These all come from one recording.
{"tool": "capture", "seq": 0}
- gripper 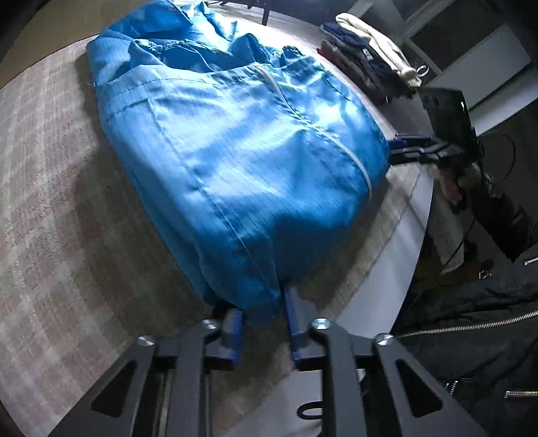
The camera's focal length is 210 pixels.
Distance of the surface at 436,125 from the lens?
214 mm
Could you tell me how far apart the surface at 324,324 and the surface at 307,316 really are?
10 mm
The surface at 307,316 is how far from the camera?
85 mm
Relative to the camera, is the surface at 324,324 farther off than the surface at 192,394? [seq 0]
yes
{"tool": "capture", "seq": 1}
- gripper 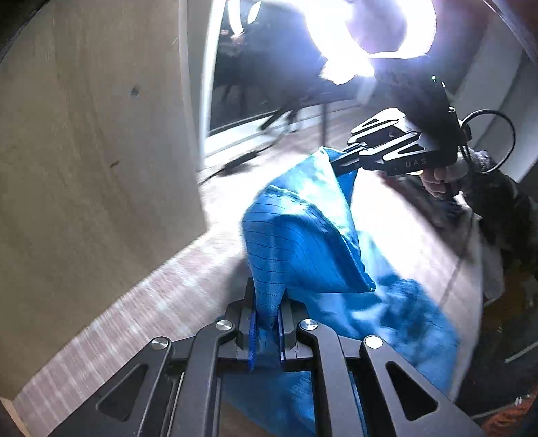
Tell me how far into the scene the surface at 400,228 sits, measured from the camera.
372 mm
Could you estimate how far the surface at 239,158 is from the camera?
373 mm
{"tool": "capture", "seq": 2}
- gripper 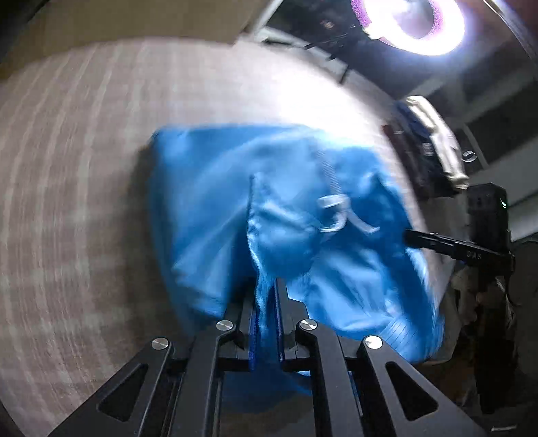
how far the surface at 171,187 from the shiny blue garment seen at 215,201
29 mm
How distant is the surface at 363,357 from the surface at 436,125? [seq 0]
324 mm
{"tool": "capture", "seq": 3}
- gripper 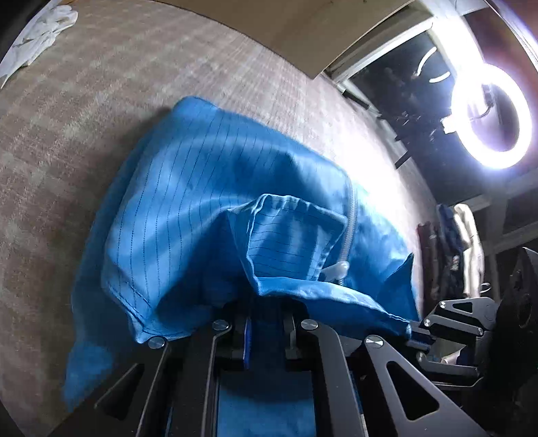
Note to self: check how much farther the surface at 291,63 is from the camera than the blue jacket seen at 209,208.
179 mm
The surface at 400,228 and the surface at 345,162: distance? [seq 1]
288 mm
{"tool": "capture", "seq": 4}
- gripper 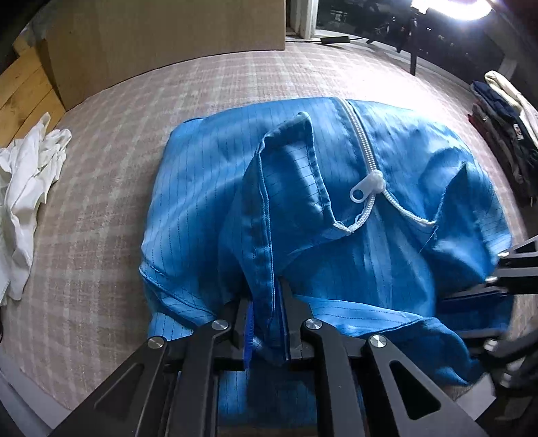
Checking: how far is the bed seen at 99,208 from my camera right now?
149 mm
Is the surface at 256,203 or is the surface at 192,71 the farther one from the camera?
the surface at 192,71
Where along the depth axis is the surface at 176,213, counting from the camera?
112 mm
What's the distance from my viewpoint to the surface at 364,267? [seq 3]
158 mm
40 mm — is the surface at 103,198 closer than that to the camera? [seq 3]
no
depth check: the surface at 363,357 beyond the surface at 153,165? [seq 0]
no
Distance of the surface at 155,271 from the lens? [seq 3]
79 mm
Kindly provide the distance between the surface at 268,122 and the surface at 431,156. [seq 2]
368 mm
